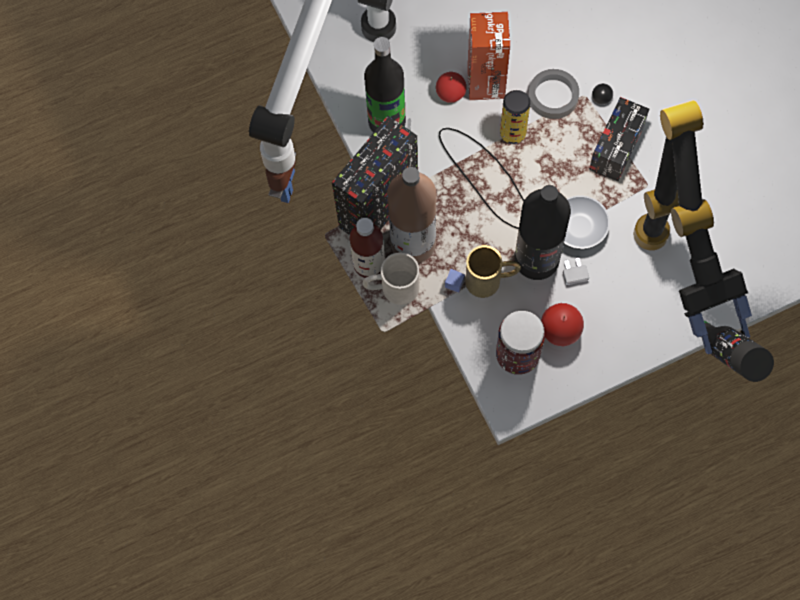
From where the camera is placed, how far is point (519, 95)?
2685mm

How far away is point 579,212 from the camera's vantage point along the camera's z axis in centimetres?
274.0

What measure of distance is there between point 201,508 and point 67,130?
112.2 centimetres

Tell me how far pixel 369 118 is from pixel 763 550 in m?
1.487

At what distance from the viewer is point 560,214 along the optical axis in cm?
246.3

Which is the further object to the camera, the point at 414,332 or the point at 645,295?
the point at 414,332

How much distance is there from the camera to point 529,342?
2513 mm

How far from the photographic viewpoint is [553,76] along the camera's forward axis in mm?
2831

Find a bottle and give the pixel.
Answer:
[367,248]

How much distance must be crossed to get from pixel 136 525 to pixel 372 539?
0.583 meters

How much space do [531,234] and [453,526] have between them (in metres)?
1.154

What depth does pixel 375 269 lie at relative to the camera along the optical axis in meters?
2.670

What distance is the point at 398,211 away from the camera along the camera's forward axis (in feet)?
8.199

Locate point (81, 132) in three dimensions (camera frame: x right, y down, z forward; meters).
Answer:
(-0.868, -0.456, 3.827)

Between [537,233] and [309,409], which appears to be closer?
[537,233]

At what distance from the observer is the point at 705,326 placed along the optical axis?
252.6cm

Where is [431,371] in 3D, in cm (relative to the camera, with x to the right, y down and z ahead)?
(8.0, 18.2, 357.4)

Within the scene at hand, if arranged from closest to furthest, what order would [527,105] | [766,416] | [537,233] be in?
[537,233]
[527,105]
[766,416]
